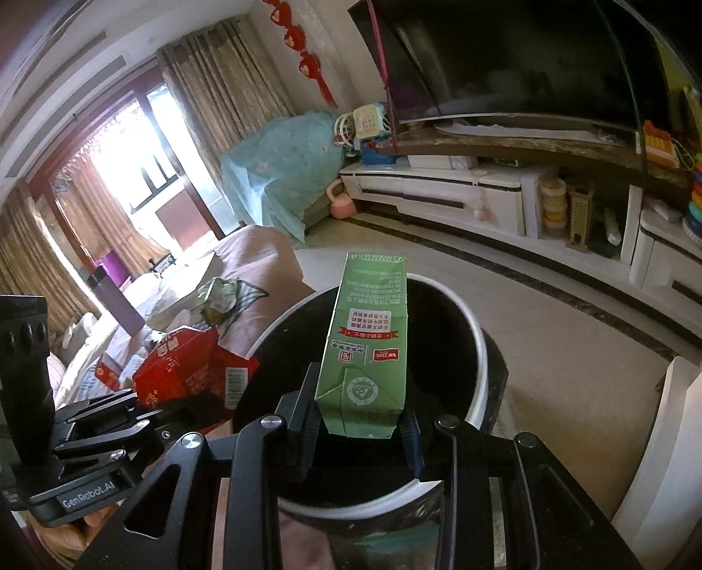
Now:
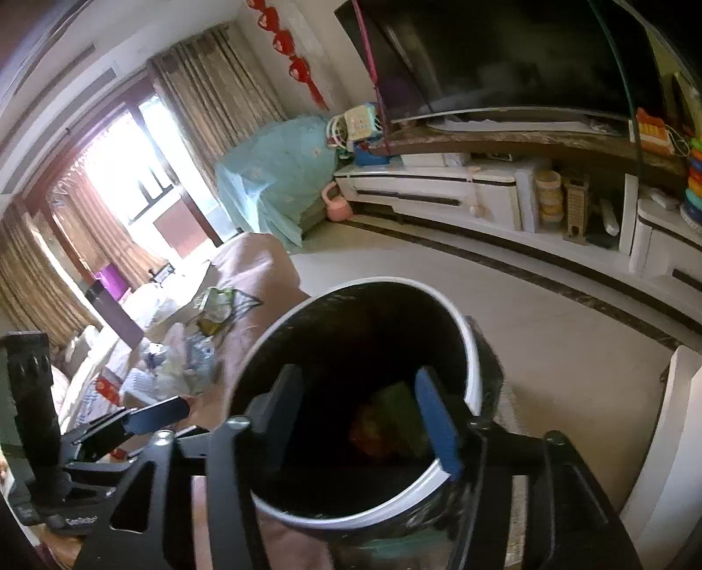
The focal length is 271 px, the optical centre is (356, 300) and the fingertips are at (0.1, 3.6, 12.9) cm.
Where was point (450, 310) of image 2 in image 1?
[464, 311]
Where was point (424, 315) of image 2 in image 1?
[436, 313]
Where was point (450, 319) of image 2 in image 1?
[464, 320]
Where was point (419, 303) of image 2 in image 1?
[433, 302]
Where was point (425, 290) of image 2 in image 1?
[440, 287]
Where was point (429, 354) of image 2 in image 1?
[438, 354]
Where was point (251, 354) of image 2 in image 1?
[258, 344]
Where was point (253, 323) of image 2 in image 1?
[259, 314]
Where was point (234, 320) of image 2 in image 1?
[239, 311]
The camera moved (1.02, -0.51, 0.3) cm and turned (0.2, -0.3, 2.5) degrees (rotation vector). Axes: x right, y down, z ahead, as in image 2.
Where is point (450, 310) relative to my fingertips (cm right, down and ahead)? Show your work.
Match in image 1: (464, 311)
Lens distortion: too large to triangulate
Depth ≈ 16.7 cm
Right of the camera ≈ 6.0 cm
Down from the camera ≈ 0.6 cm
From the fingertips = (right, down, depth) − fingertips = (6.0, 0.6, 16.7) − (0.1, 3.6, 12.9) = (5.9, -3.0, 3.8) cm
Between the fingers? no
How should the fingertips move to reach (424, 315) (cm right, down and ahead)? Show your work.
Match in image 1: (436, 313)
Lens distortion: too large to triangulate
Depth ≈ 20.7 cm
Right of the camera = (x − centre x) × depth ÷ focal length = (424 − 356) × 20.7 ÷ 271 = 5.2 cm
Down from the camera = (y − centre y) × depth ÷ focal length = (315 − 300) × 20.7 ÷ 271 = 1.1 cm
From the fingertips = (right, down, depth) − fingertips = (5.2, 1.1, 20.7) − (0.1, 3.6, 12.9) = (5.1, -2.5, 7.8) cm
Between the fingers? no
